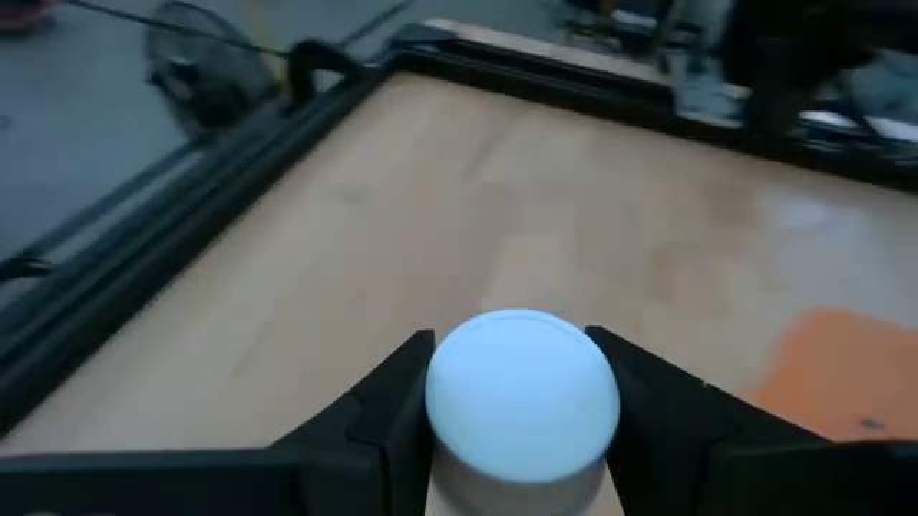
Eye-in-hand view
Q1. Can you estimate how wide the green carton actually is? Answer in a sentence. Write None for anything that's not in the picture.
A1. None

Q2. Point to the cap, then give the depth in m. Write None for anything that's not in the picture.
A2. [442, 406], 0.078 meters

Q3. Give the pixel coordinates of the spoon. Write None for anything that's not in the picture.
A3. None

